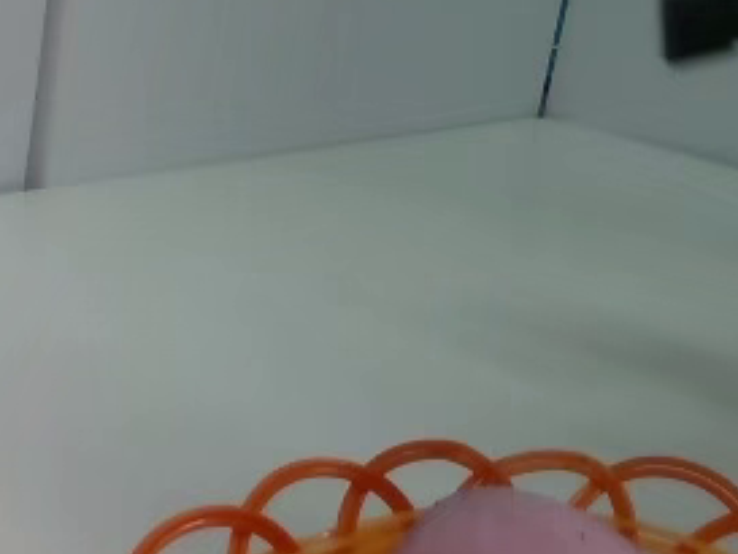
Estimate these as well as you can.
Estimate the camera's range to the spot at pixel x=71, y=71. Use cm. Just the number.
61.7
From where this photo was taken, how far away is the spot at pixel x=287, y=93? Use cm. Just the number.
73.5
Let me know the depth of the spot at pixel x=374, y=236. Use cm. Just the number.
66.3
Give me the range from the camera to the spot at pixel x=247, y=171. Use cm. Just the number.
72.2
Quick one: depth of the spot at pixel x=325, y=44? Use cm. Just the number.
74.8
